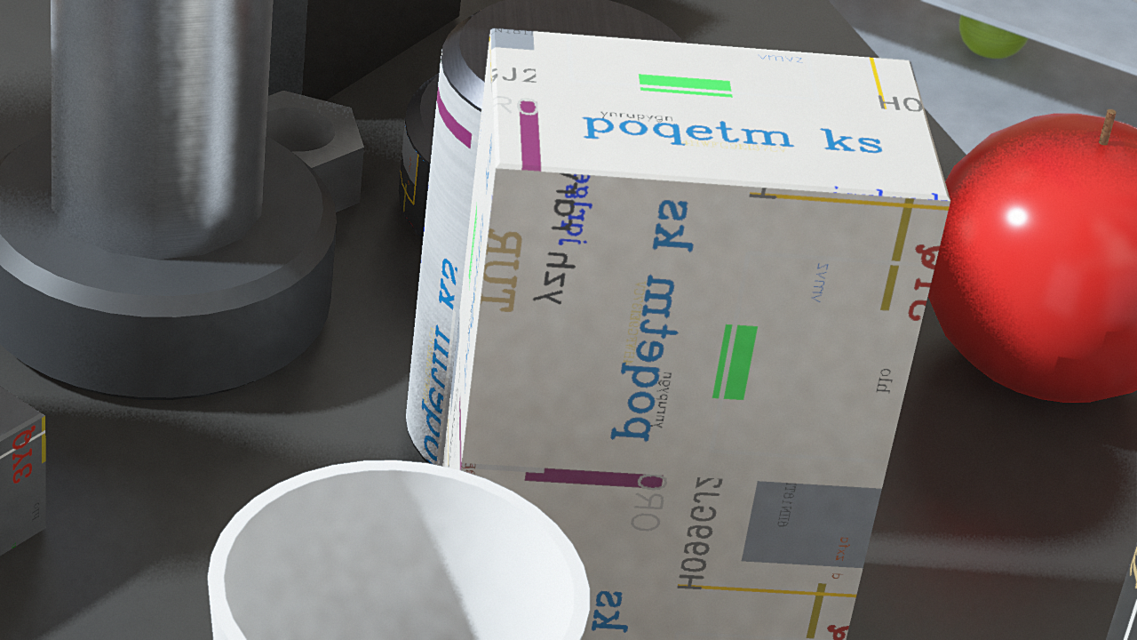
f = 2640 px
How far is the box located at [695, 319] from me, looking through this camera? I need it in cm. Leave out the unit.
57.4
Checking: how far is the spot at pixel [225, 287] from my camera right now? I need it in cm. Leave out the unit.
70.1
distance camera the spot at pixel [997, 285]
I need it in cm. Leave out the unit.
72.0
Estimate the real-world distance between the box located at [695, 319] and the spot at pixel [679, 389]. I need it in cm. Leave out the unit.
1.9
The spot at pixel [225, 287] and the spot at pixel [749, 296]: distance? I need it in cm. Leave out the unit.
18.5
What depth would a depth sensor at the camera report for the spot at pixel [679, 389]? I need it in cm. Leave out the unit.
58.5
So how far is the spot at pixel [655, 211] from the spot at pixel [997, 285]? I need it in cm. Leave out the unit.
19.2
